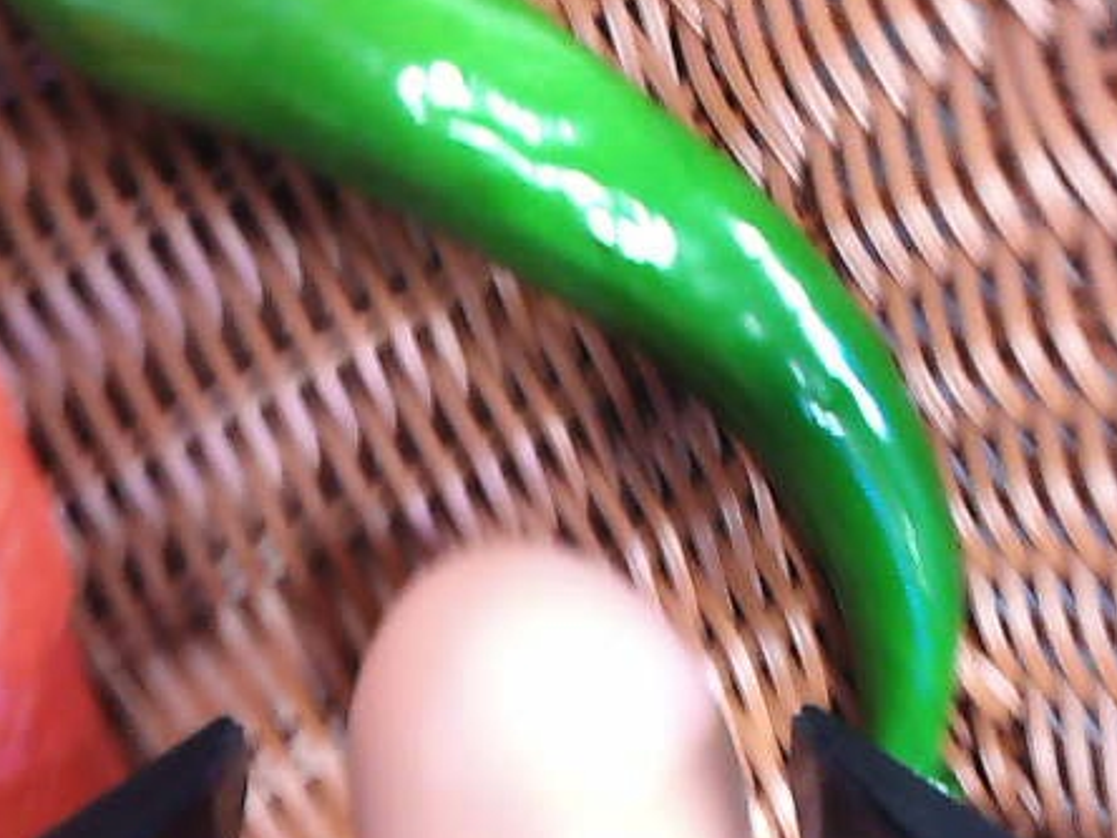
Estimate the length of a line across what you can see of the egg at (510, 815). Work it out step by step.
Actual size ≈ 4.3 cm
Opposite edges: (357, 835), (743, 785)
Apparent size = √((743 − 357)² + (835 − 785)²) = 389 px
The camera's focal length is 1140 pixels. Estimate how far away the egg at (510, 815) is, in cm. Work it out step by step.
Depth = focal length × actual size ÷ apparent size = 1140 × 4.3 ÷ 389 = 12.6 cm
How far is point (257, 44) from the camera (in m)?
0.11
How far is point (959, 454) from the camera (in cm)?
15.1
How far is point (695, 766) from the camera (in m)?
0.12
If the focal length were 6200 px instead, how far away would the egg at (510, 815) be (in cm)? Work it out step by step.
Depth = focal length × actual size ÷ apparent size = 6200 × 4.3 ÷ 389 = 68.5 cm
